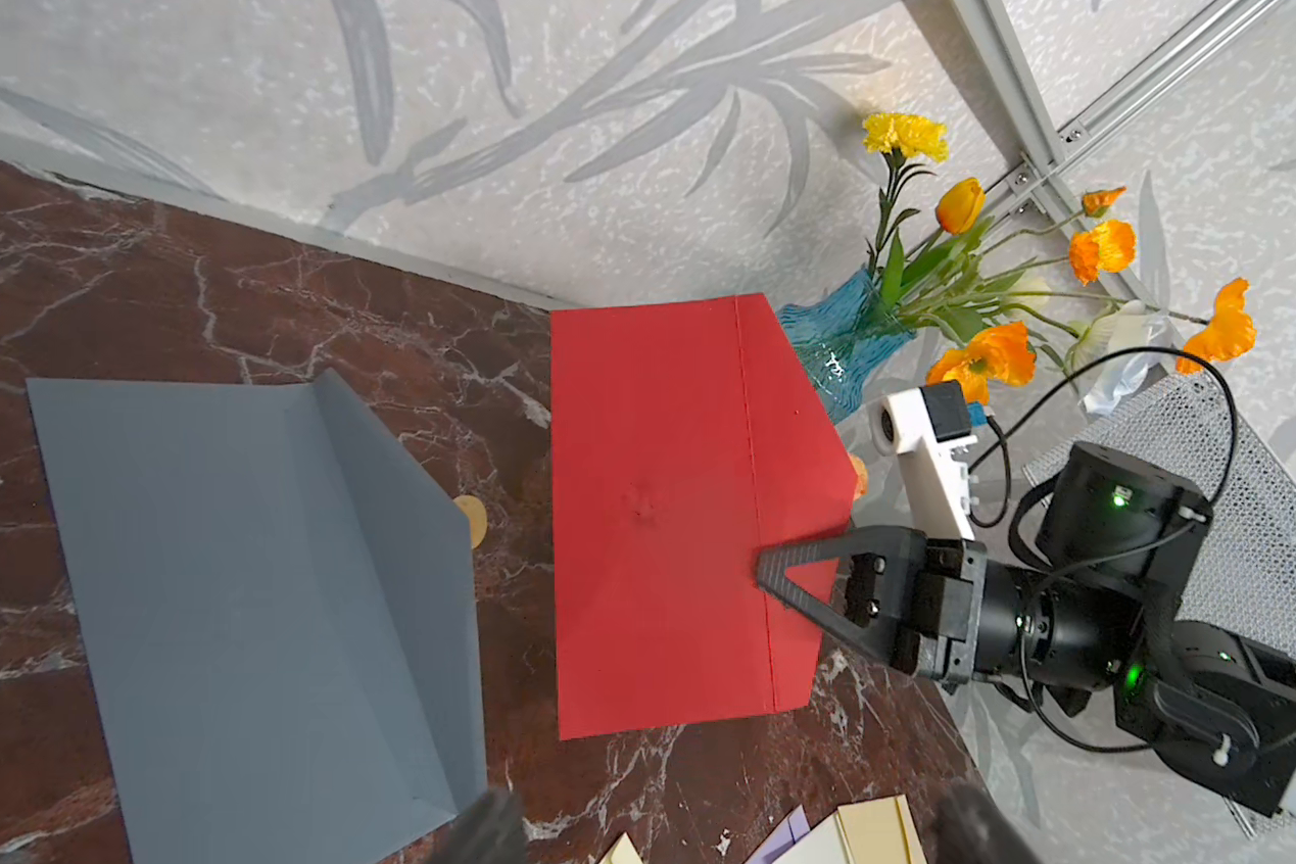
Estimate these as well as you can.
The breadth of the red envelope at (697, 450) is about fifteen centimetres.
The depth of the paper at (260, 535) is thirty-one centimetres.
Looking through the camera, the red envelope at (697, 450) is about thirty-six centimetres away.
